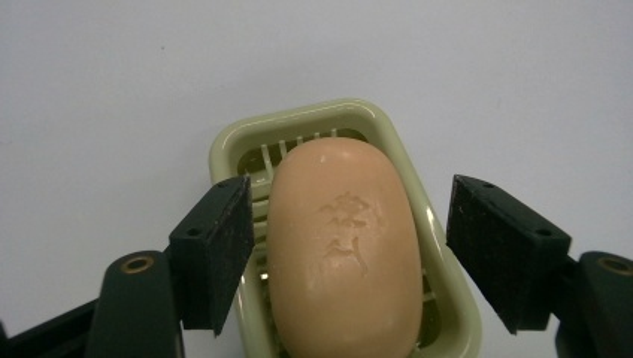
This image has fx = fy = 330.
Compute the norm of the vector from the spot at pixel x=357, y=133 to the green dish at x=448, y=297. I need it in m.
0.083 metres.

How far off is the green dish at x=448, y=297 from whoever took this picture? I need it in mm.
123 millimetres.

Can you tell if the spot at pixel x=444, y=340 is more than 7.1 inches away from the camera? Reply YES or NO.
NO.

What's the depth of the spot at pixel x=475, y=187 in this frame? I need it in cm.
8.7 centimetres.

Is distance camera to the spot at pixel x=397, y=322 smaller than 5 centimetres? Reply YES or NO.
NO.

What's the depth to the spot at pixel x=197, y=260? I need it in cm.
6.5 centimetres.

